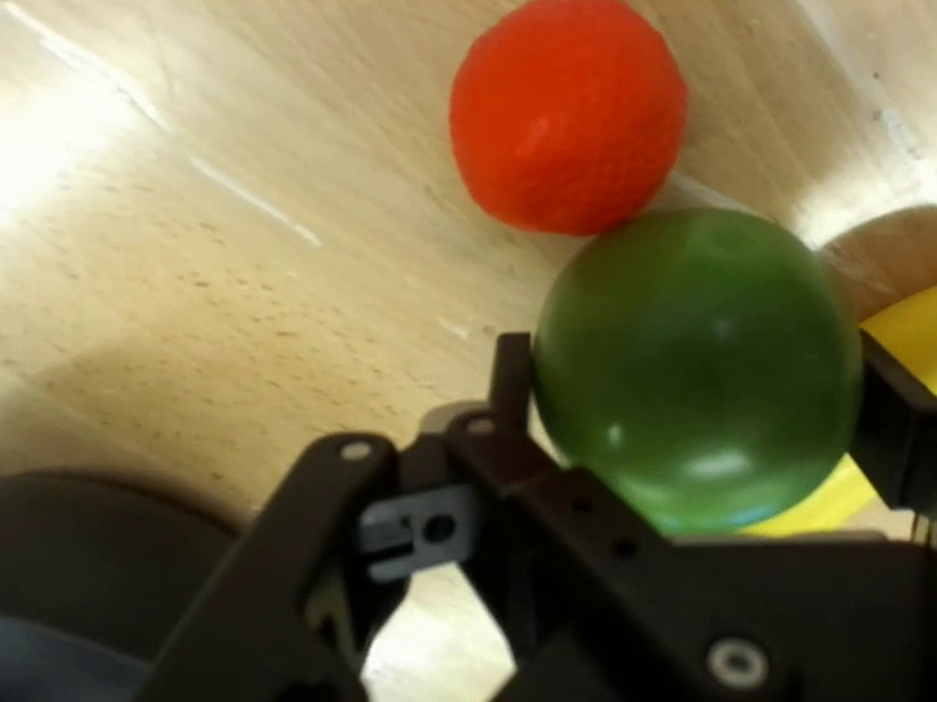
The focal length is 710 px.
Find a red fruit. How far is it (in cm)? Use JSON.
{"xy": [566, 89], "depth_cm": 12.3}
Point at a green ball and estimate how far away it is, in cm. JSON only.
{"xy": [697, 339], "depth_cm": 13.0}
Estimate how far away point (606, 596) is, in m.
0.08
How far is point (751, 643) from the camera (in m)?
0.07
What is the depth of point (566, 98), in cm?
12.3
